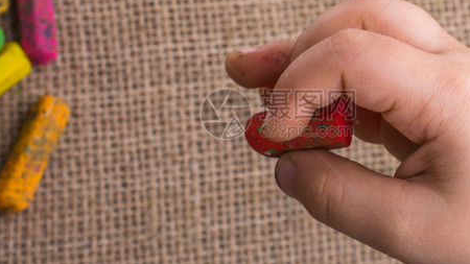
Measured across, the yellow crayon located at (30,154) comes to 1.2 cm.
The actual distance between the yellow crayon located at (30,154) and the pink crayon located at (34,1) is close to 4.9 cm.
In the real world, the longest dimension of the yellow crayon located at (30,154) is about 3.9 cm.
